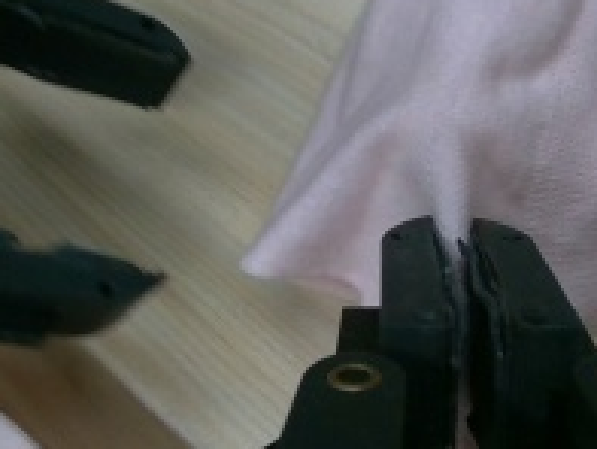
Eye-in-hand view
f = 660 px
camera range to the fabric @ (495, 65) (cm) = 10
pixel (46, 441) depth estimate (cm) = 17
depth at pixel (53, 280) (cm) = 13
depth to pixel (571, 238) (cm) = 11
the fabric @ (495, 65) / pixel (53, 280) distance (cm) = 9
camera depth of pixel (419, 320) (cm) = 7
